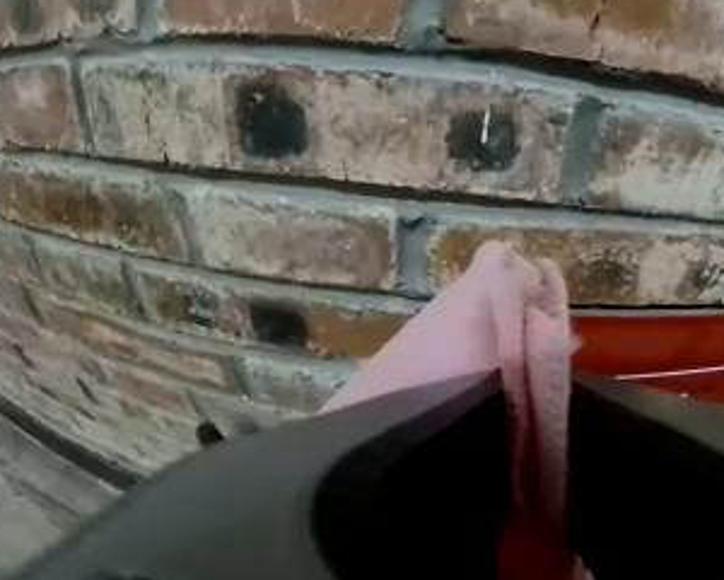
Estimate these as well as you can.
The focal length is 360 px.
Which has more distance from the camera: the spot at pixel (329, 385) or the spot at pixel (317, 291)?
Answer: The spot at pixel (329, 385) is farther.
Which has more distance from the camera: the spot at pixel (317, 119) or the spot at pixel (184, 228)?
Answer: The spot at pixel (184, 228) is farther.
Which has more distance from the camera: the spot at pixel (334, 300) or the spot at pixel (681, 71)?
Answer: The spot at pixel (334, 300) is farther.
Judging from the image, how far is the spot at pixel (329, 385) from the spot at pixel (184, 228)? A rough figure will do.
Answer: Estimated: 0.13 m.
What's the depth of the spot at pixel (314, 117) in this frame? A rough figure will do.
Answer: Roughly 0.14 m from the viewpoint.
